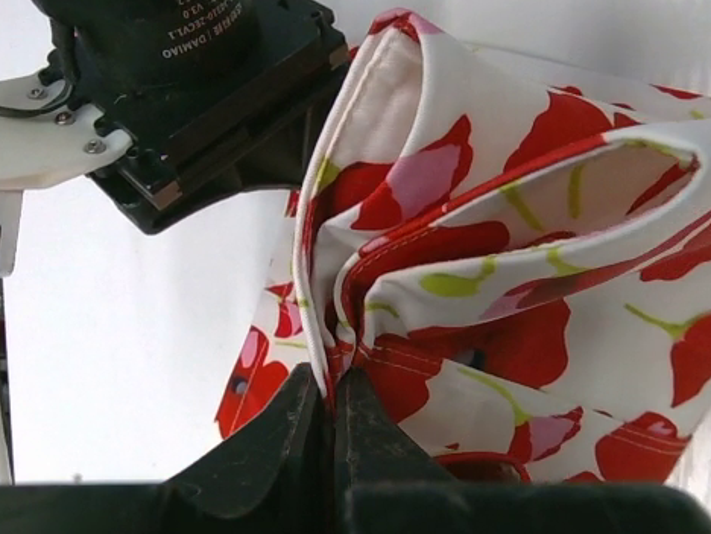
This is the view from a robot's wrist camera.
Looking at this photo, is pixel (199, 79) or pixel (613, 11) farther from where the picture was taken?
Between pixel (613, 11) and pixel (199, 79), the one that lies farther from the camera is pixel (613, 11).

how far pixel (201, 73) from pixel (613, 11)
The vector from pixel (201, 73) to pixel (613, 11) has a length of 15.1 cm.

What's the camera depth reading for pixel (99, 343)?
Seen from the camera, pixel (99, 343) lies at a depth of 42.6 cm.

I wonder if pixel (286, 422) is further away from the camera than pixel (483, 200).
nope

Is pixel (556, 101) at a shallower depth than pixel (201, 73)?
yep

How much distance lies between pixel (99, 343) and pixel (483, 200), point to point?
distance from pixel (99, 343) to pixel (483, 200) is roughly 36.6 cm

